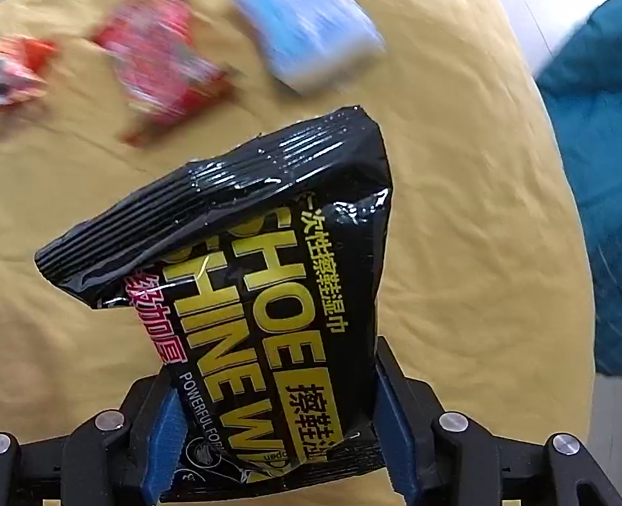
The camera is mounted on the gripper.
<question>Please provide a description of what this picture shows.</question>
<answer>A gripper with black and blue fingers holds a black packet of shoe wipes above a yellowish cloth-covered surface, with blurred red and light blue packages in the background and a teal fabric item at the right.</answer>
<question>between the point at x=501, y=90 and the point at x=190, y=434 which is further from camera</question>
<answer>point at x=501, y=90</answer>
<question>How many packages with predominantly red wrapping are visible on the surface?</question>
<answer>Two packages</answer>
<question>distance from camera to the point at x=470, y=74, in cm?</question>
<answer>23.1</answer>
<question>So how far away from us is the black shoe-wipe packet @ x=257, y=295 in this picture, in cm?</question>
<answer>8.8</answer>
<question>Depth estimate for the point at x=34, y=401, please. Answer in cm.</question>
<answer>24.3</answer>
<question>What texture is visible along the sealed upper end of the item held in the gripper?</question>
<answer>Parallel crimped ridges</answer>
